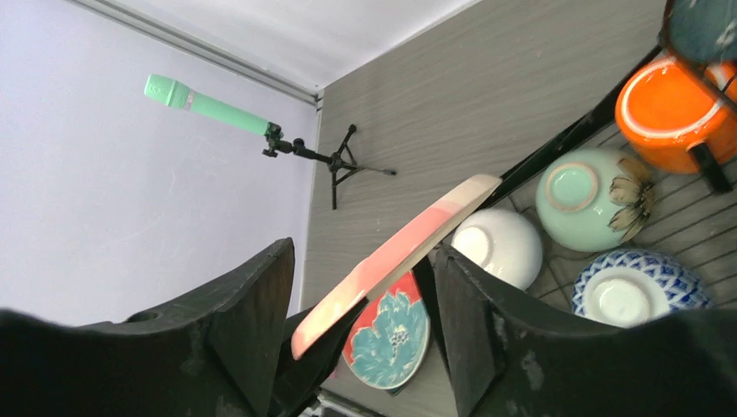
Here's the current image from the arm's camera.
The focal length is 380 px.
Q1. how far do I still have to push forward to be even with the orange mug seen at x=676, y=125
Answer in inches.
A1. 6.5in

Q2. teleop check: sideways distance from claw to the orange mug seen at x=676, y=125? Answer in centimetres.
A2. Right: 25.3cm

